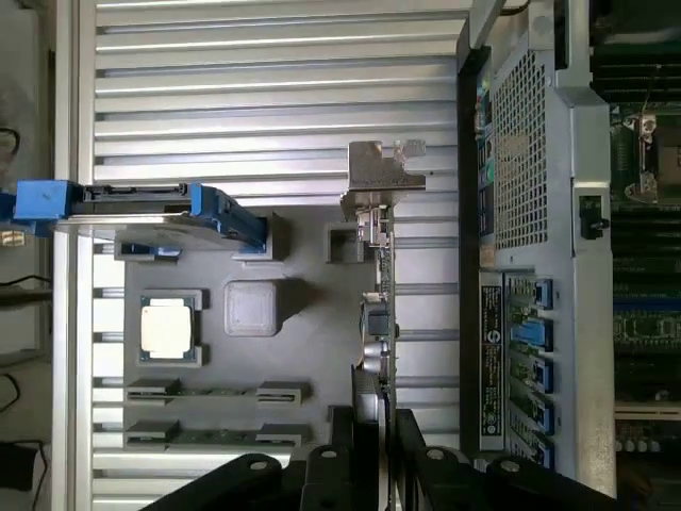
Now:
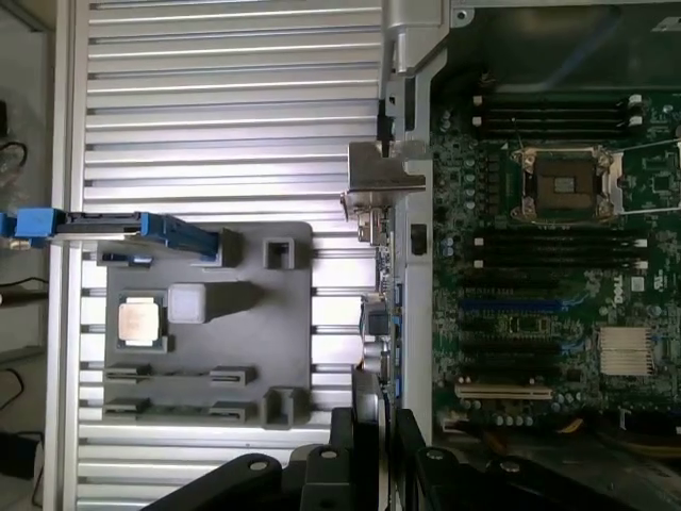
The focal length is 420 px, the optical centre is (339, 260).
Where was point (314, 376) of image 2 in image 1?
hidden
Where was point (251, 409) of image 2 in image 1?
[307, 434]
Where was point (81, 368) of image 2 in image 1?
[94, 385]
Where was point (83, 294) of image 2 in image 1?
[95, 295]
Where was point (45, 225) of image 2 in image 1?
[55, 203]
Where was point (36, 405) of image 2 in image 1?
[34, 411]
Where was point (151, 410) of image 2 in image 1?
[184, 437]
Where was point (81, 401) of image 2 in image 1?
[95, 425]
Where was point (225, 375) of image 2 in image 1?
[276, 393]
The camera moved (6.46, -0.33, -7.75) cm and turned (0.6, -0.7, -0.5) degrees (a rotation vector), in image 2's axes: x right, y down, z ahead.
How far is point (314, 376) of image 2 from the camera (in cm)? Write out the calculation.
Match in image 1: hidden, so can't triangulate
Estimated depth ≈ 43.2 cm
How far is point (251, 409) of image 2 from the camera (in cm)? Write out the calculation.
Match in image 1: (307, 434)
Lens distortion: small
Corrected for the turn = (307, 434) rotated by (-0.6, 0.7, 0.5) degrees = (310, 439)
Shift in x = 310 - 251 = 59 px
Pixels from centre = 310 - 339 = -29 px
Depth = (focal length × move right - pixels from centre × move ahead) / shift = (420 × 6.46 - (-29) × (-7.75)) / 59 = (2713.2 - 224.75) / 59 = 2488.45 / 59 = 42.2 cm
